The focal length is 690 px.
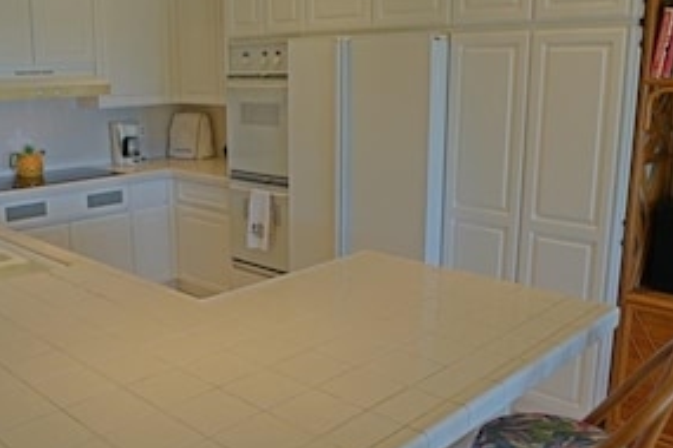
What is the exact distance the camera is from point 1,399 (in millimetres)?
1368

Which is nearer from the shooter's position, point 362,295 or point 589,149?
point 362,295

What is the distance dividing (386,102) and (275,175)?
0.90 m

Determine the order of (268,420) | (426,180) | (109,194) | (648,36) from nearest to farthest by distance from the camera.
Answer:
(268,420), (648,36), (426,180), (109,194)

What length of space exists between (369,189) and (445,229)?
16.6 inches

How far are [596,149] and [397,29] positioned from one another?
3.46ft

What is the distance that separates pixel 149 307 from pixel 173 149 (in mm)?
3372

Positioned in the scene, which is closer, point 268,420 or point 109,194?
point 268,420

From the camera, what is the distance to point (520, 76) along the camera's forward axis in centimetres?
298

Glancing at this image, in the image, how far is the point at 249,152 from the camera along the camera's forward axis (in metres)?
4.04

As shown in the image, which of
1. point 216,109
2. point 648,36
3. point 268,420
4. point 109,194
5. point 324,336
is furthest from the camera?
point 216,109

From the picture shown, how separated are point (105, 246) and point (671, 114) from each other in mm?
3145

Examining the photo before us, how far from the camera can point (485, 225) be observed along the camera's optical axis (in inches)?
126

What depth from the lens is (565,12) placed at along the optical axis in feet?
9.29

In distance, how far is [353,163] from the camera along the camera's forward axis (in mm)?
3506

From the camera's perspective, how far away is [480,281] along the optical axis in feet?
7.32

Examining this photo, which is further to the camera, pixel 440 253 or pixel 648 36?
pixel 440 253

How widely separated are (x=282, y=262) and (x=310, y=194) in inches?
19.7

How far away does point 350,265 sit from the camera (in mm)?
2377

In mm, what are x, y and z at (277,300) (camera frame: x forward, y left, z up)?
(2008, 180, -224)

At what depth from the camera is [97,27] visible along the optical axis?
14.1ft

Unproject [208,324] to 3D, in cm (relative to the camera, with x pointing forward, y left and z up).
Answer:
(181, 35, -27)

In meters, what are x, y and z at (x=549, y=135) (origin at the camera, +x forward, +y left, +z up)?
(2.97, -0.86, 0.37)
